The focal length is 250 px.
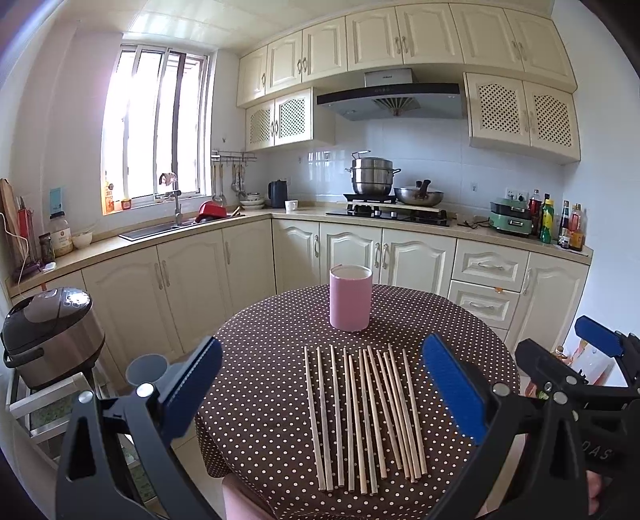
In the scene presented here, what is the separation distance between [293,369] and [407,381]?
0.179 metres

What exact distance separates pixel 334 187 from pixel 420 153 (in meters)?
0.795

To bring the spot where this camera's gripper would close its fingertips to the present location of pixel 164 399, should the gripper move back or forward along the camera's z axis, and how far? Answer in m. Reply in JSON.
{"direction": "back", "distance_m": 0.069}

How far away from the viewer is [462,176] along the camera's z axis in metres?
1.457

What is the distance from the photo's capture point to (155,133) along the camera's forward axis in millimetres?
1335

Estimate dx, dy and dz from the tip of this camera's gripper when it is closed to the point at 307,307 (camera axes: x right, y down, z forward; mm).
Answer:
(-34, 56, 434)

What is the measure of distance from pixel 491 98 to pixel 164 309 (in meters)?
2.221

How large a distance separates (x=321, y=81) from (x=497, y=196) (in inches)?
58.71

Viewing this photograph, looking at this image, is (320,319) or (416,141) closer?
(320,319)

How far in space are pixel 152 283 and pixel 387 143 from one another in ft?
6.012

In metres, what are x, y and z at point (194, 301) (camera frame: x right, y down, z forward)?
(-0.737, 0.192, 1.287)

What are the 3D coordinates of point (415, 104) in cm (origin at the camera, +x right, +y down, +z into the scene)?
(60.0, -106.1, 125.3)

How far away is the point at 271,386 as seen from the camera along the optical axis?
330 millimetres

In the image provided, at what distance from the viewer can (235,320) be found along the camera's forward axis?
0.505 m

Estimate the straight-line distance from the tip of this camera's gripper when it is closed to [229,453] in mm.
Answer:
224

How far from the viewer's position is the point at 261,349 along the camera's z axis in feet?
1.364

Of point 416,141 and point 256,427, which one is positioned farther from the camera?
point 416,141

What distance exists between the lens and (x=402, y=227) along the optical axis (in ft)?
4.113

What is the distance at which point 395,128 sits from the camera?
1.608 meters

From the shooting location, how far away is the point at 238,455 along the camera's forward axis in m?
0.211

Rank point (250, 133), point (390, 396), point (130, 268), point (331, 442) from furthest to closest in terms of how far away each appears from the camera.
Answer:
1. point (250, 133)
2. point (130, 268)
3. point (390, 396)
4. point (331, 442)

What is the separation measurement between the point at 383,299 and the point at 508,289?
91.4 centimetres

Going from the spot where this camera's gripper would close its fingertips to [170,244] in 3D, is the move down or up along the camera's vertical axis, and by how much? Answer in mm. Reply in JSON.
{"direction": "up", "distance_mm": 159}

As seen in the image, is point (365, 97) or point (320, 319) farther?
point (365, 97)

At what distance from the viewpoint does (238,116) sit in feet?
6.098

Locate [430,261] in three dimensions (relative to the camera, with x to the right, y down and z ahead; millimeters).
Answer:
(572, -40, 1219)

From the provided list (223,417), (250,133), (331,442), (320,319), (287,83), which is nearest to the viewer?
(331,442)
